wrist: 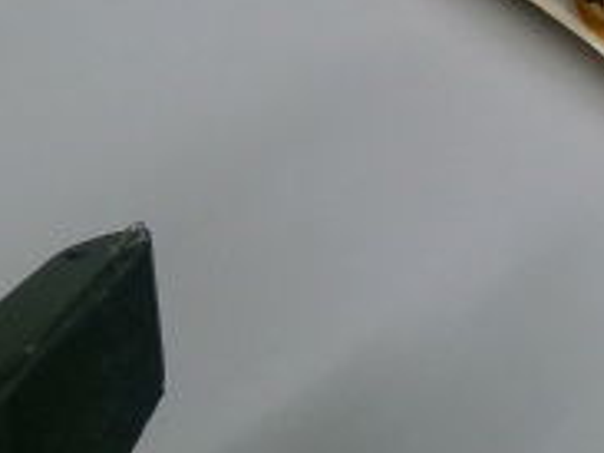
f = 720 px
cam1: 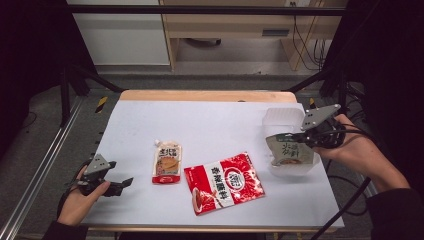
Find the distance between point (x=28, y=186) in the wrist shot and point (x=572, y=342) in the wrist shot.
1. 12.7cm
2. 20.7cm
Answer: 1
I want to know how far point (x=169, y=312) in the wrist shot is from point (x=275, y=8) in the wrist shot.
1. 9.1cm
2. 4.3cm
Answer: 1
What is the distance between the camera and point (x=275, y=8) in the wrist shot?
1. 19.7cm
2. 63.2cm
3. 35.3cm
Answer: 1
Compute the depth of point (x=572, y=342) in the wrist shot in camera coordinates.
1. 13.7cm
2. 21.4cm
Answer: 1
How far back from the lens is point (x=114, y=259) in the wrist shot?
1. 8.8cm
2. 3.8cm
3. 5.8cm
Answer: 1
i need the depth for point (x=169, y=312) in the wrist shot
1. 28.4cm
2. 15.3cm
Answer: 2
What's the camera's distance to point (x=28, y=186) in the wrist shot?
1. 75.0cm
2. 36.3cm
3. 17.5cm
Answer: 3
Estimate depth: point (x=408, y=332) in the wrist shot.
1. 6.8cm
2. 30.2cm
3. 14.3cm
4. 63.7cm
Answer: 3
